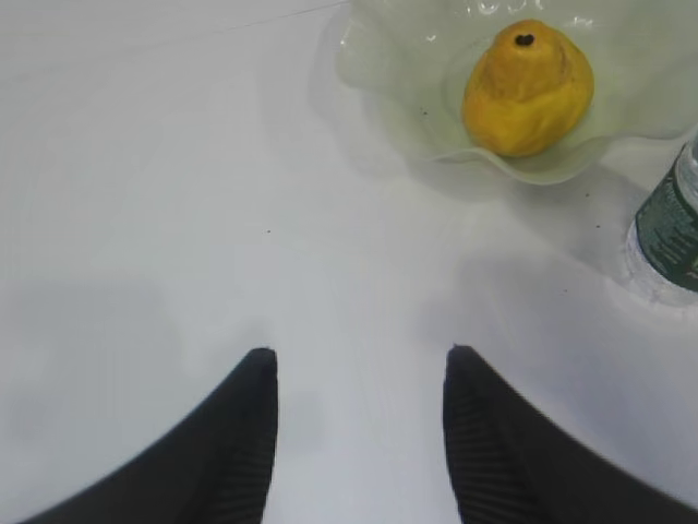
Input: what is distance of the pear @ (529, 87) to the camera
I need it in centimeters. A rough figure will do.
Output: 28
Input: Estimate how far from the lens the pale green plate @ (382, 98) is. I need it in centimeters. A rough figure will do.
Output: 32
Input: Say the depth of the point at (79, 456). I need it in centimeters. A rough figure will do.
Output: 30
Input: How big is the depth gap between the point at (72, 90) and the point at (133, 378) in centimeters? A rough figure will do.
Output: 12
